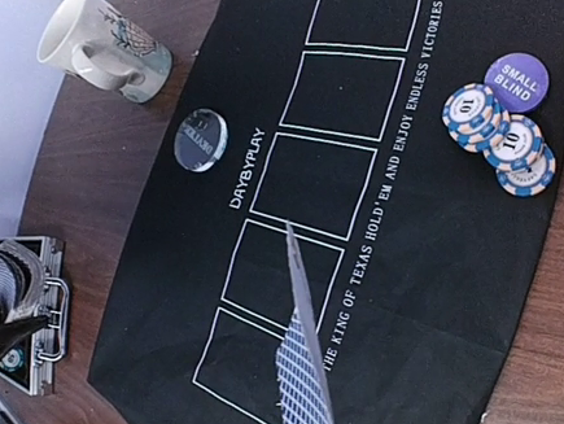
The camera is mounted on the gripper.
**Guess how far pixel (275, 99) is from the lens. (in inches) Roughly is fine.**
about 15 in

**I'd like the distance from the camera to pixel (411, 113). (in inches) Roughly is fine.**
about 12 in

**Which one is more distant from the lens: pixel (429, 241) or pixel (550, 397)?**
pixel (429, 241)

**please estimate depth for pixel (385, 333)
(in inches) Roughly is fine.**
about 11 in

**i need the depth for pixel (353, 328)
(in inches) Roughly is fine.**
about 11 in

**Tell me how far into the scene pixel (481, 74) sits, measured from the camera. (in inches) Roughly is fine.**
about 11 in

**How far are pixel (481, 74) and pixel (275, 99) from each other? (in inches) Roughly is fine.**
about 7 in

